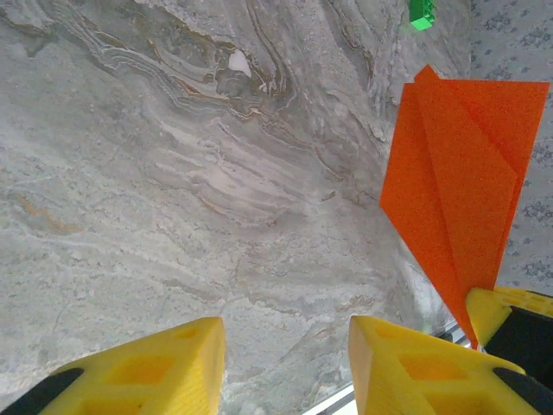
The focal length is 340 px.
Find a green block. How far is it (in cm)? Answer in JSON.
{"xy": [422, 13], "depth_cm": 46.7}
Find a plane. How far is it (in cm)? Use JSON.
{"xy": [458, 164], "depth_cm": 24.2}
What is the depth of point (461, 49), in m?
0.635
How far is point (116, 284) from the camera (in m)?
0.192
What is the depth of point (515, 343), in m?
0.210
